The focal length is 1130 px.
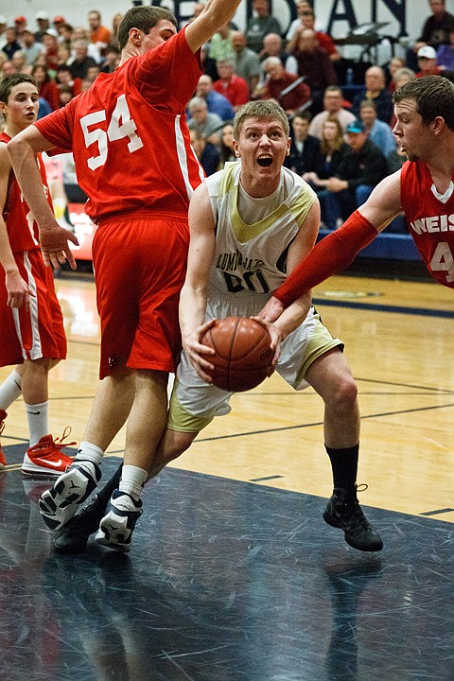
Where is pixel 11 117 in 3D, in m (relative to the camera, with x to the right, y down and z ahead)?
(-1.00, -1.04, 5.29)

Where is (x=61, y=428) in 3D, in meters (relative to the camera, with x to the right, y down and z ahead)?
(-0.87, 0.47, 5.99)

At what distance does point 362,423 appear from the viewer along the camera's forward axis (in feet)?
20.7

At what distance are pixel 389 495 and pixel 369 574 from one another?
1.06m

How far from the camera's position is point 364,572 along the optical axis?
3877 mm

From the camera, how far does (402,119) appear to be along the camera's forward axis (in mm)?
3850

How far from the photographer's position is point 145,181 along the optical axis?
13.5 feet

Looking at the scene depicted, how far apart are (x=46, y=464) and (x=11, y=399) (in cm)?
53

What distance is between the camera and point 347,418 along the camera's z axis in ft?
13.3

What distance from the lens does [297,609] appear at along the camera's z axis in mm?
3496

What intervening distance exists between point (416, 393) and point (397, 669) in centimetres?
419

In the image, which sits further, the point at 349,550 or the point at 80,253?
the point at 80,253

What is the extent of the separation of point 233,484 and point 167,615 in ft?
5.16

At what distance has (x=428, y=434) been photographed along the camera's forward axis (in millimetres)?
6012

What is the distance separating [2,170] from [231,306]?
156cm

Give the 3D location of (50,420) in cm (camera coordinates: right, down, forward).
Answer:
(-97, 44, 622)

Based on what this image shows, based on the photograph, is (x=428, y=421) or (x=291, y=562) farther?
(x=428, y=421)

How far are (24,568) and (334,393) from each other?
123 cm

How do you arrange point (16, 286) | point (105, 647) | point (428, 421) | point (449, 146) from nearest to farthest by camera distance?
1. point (105, 647)
2. point (449, 146)
3. point (16, 286)
4. point (428, 421)

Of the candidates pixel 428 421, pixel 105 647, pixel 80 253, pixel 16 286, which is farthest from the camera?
pixel 80 253

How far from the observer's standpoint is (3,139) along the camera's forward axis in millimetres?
5262

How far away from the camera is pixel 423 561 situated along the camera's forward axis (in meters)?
3.98
